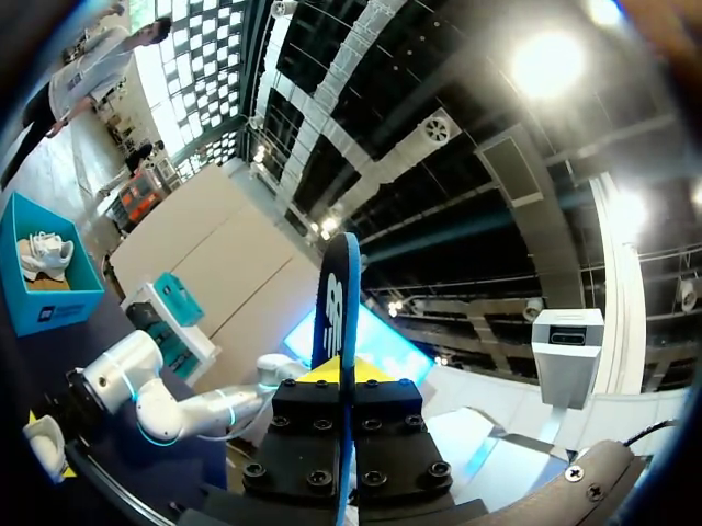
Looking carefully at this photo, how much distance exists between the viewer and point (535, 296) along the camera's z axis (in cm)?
379.1

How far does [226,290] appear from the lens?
1.88 m

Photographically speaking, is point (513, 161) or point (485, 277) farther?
point (485, 277)

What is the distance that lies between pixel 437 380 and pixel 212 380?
290.5 centimetres

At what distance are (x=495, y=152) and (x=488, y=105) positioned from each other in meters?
0.79

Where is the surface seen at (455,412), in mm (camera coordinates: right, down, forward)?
(273, 370, 465)

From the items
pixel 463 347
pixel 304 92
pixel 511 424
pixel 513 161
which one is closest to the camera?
pixel 511 424

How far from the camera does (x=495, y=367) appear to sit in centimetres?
577.0

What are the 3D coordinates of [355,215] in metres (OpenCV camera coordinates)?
(0.189, -1.457, 6.248)

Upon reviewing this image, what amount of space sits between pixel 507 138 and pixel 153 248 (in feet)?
15.63

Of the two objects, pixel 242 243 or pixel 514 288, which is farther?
pixel 514 288

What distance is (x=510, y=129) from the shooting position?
7.682ft

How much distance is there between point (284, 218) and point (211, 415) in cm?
844.1

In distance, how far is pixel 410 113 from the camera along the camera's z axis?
10.893 feet

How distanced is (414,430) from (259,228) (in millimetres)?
2294

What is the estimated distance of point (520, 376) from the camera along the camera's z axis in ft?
16.23

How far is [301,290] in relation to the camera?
209.1 cm

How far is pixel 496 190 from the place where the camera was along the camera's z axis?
10.804 feet

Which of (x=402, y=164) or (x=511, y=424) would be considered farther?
(x=402, y=164)

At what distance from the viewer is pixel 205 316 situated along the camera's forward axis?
1757mm

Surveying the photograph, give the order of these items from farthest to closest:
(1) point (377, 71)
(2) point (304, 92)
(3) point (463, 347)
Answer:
1. (3) point (463, 347)
2. (2) point (304, 92)
3. (1) point (377, 71)

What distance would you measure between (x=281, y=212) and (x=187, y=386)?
819.0 centimetres

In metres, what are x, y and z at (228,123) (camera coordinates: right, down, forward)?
(-4.074, -4.924, 5.949)
